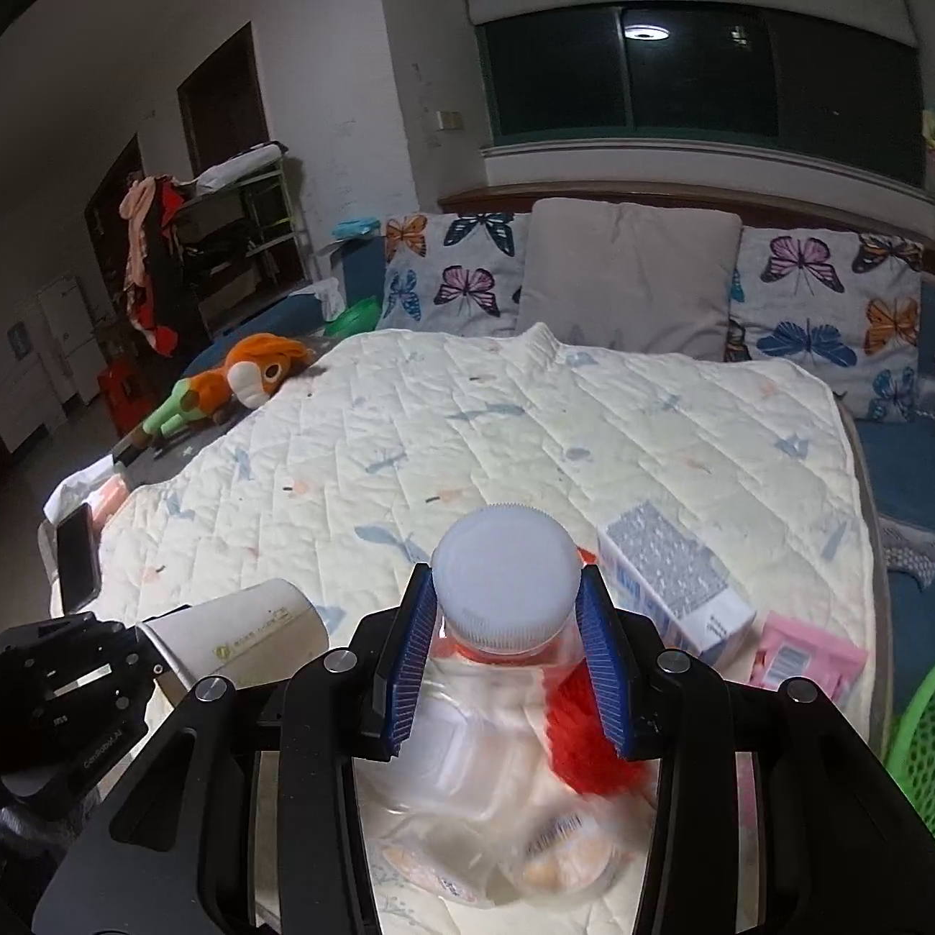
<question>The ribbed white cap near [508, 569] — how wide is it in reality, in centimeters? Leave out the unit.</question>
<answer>3.8</answer>
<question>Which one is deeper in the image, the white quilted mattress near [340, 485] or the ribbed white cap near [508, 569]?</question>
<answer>white quilted mattress</answer>
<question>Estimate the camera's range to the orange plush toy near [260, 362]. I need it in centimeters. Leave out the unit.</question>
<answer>59.4</answer>
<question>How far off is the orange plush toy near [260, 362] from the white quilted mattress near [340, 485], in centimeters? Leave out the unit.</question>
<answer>30.9</answer>
